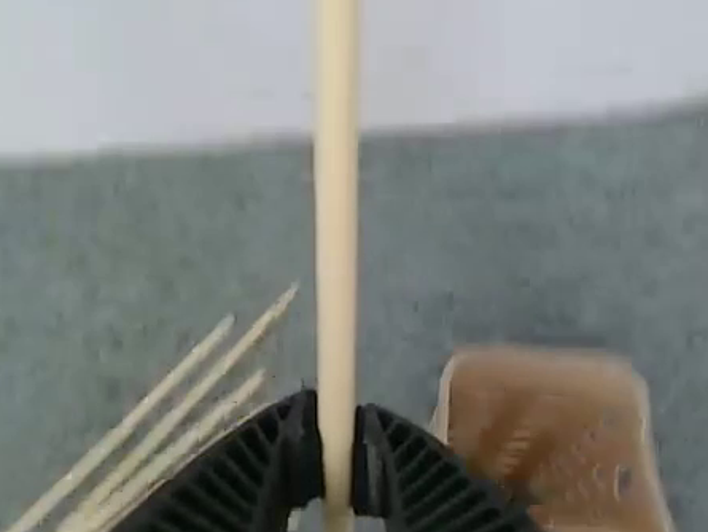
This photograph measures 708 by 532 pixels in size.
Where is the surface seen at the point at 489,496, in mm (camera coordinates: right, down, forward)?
(19, 32, 100)

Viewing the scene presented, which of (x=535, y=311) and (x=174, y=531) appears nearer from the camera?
(x=174, y=531)

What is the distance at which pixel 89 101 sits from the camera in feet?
1.651

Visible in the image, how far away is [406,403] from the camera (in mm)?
410

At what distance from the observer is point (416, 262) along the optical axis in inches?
18.15

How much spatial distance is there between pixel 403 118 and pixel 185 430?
0.964 ft

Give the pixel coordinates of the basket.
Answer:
(568, 462)

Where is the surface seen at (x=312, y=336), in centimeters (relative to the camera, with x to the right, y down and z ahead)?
(-2.5, 4.2, 42.8)

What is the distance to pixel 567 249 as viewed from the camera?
0.472 metres

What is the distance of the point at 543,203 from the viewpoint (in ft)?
1.616

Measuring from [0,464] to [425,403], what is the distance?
23.1 centimetres

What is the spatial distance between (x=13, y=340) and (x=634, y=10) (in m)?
0.459

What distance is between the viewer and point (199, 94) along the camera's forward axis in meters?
0.514

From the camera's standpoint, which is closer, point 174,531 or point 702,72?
point 174,531

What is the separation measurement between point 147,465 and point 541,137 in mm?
347

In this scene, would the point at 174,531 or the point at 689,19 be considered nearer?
the point at 174,531

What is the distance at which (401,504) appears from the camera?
102 mm

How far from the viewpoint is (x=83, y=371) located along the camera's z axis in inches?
16.23
